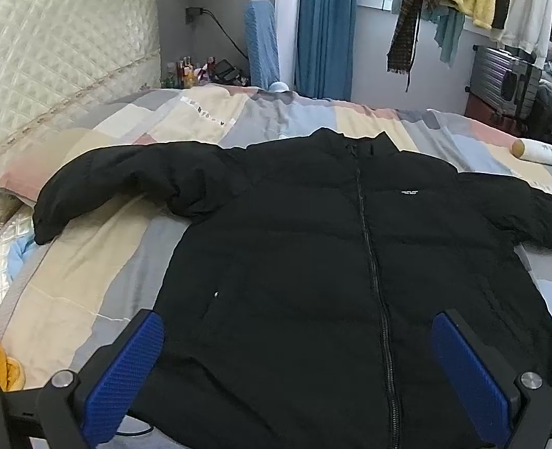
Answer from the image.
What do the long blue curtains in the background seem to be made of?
They seem to be made of fabric.
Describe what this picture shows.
A black zip-up jacket is spread out on a bed with a pastel patchwork-style cover, with blue gripper fingers at both sides and curtains, hanging clothes and a suitcase in the background.
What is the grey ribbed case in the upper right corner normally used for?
Carrying belongings when travelling
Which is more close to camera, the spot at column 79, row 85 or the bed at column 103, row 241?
the bed at column 103, row 241
